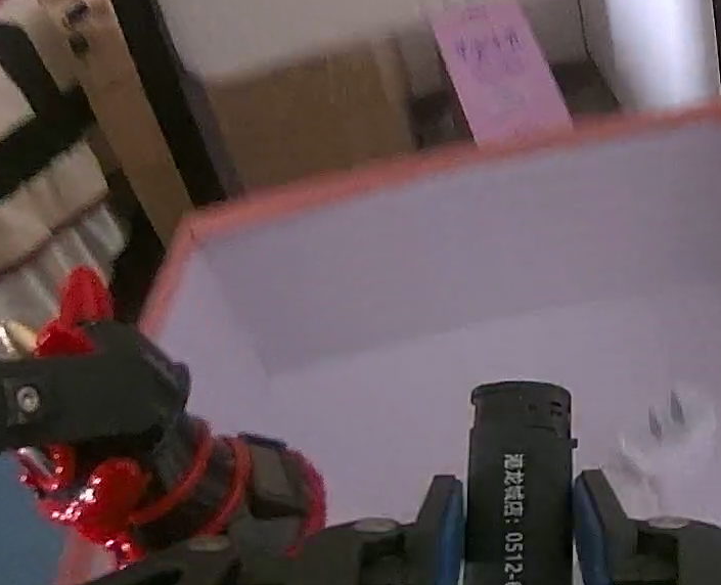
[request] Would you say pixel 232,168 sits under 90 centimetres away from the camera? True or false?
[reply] true
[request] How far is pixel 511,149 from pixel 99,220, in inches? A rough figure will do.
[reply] The direct distance between pixel 511,149 and pixel 99,220 works out to 34 inches.
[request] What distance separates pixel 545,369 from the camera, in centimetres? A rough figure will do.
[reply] The distance from the camera to pixel 545,369 is 41 centimetres.
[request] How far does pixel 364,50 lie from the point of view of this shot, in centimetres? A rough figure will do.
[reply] The camera sees pixel 364,50 at a depth of 96 centimetres.
